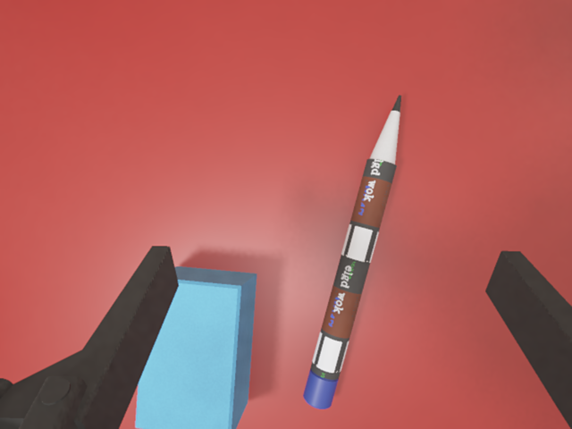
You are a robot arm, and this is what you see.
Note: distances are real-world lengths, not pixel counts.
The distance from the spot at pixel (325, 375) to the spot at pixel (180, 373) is 6.3 centimetres.
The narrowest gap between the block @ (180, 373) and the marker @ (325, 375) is 2.7 centimetres.
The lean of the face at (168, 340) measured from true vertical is 90 degrees.
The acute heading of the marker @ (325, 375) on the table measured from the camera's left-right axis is 75 degrees.
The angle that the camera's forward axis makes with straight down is 7 degrees.
